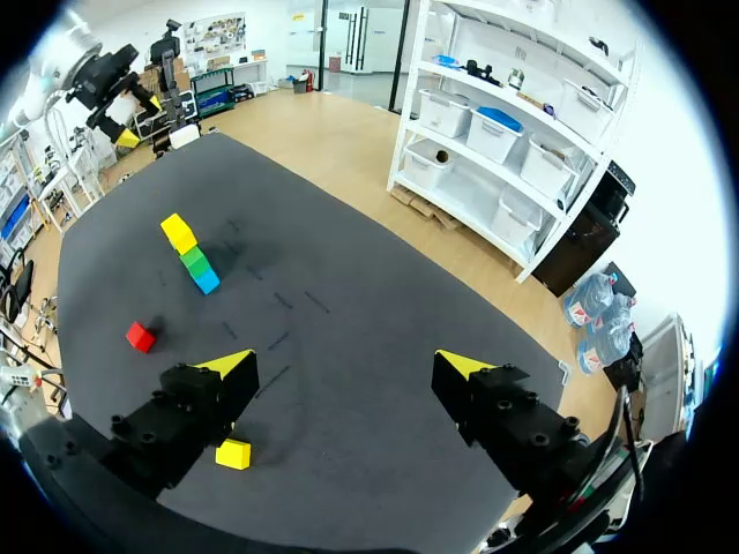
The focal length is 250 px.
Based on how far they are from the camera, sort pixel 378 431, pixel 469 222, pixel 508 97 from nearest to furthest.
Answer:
1. pixel 378 431
2. pixel 508 97
3. pixel 469 222

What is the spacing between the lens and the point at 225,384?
7.4cm

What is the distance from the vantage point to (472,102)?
1.13 meters

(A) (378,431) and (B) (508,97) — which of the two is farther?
(B) (508,97)

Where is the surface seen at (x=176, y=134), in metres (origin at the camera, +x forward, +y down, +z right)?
(1.514, -1.226, -1.620)

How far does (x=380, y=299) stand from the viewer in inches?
13.26

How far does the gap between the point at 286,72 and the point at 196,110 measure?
230.8cm

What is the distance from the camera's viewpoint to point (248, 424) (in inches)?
8.69

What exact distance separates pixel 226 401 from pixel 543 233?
1713 mm

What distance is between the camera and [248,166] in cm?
51.8

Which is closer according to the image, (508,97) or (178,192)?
(178,192)

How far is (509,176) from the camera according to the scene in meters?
1.01

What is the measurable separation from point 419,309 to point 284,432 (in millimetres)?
238

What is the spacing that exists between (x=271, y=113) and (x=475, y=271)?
2.90 m

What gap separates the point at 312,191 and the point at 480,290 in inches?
44.48

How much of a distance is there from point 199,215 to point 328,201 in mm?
266

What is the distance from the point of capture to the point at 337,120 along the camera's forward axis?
244.5 centimetres

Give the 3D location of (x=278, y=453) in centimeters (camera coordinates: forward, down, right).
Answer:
(20.6, 20.5, -8.5)

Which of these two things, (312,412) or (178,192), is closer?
(312,412)

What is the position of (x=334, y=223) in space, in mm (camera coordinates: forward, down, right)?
(417, -80, -35)

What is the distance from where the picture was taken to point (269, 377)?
25.8 cm

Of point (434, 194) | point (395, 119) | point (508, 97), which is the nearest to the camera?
point (508, 97)

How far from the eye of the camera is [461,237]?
57.79 inches
